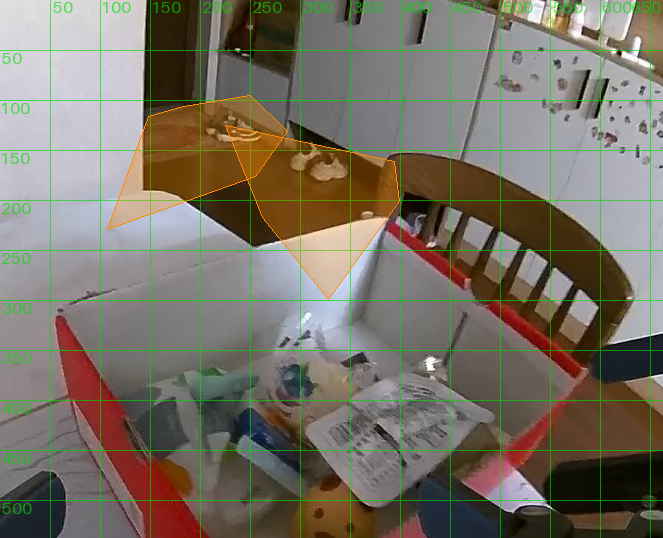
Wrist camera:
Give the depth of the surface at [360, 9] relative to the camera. 79.6 in
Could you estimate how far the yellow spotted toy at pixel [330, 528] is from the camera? 9.9 in
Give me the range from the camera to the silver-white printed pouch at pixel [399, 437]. 11.1 in
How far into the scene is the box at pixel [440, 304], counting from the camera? 15.3 in
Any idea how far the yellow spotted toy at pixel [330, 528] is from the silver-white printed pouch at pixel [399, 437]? 2.4 in
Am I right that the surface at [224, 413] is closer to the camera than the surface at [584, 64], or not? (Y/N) Y
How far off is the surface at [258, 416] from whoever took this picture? 12.4 in
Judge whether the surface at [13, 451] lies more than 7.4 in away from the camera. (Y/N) Y
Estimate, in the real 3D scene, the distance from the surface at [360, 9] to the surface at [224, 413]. 80.8 in
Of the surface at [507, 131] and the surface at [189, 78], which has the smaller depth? the surface at [507, 131]
